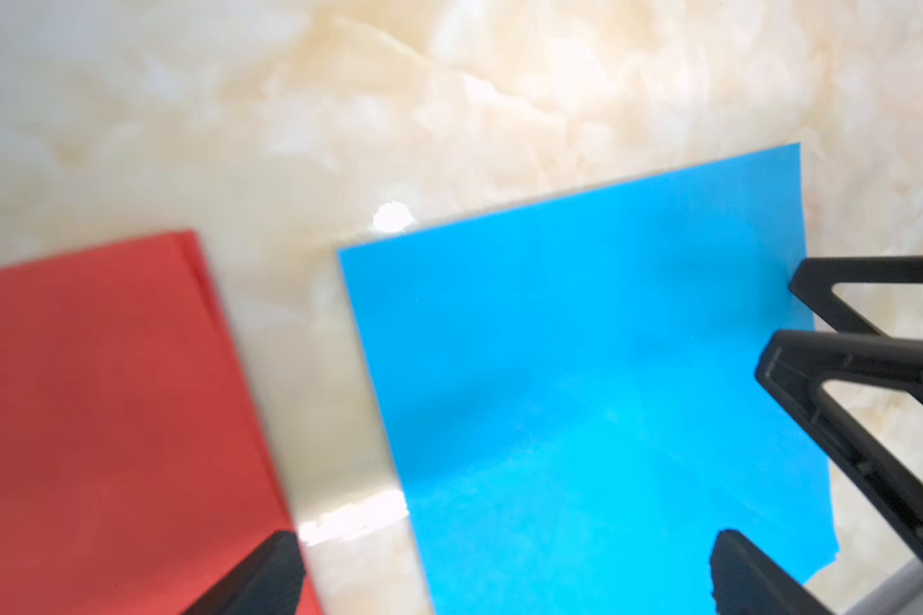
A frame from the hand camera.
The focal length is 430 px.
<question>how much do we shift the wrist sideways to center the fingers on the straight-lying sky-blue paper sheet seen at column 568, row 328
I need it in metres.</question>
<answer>0.020m to the right</answer>
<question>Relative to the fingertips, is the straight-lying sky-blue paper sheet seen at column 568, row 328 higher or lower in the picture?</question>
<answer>higher</answer>
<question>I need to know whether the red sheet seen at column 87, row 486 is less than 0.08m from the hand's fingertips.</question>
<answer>nope</answer>
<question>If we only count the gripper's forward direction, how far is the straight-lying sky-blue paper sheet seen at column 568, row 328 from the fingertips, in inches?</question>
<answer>2.8in</answer>
